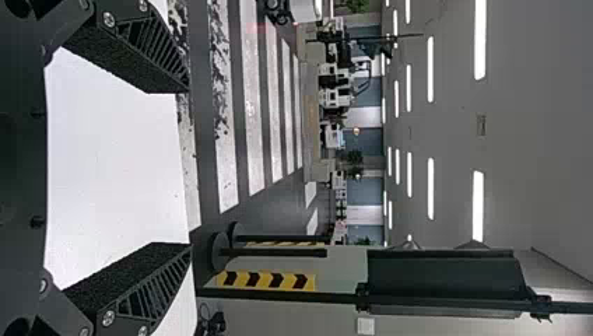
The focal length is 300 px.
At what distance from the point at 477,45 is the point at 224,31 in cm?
301.9

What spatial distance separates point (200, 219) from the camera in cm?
220.9

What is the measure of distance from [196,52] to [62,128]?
6.659ft

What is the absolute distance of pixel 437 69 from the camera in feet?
18.505

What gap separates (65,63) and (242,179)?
2.679 metres

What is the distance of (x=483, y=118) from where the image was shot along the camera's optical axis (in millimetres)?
3662

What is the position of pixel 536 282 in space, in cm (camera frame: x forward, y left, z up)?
(209.2, -163.4, -80.3)

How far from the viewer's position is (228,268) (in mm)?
2510

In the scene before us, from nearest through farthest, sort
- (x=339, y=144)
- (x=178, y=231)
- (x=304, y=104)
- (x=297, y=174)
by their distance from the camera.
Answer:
(x=178, y=231), (x=297, y=174), (x=304, y=104), (x=339, y=144)

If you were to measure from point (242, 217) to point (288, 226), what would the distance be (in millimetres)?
2098

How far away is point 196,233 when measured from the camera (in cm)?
214.6

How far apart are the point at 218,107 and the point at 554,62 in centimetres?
273.1

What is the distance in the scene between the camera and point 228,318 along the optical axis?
2.407 m

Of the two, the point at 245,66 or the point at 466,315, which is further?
the point at 245,66

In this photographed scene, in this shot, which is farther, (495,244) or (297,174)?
(297,174)

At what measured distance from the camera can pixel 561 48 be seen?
7.620 ft

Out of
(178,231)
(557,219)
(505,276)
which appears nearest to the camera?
(178,231)

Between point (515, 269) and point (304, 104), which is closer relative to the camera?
point (515, 269)

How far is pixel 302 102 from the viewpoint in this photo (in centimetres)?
672.0

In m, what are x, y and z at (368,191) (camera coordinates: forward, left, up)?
(11.806, -2.611, -0.948)

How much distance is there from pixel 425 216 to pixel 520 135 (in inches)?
160.53

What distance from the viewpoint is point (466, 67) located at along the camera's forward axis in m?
4.200

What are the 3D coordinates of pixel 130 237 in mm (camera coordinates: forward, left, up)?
(493, 278, -115)
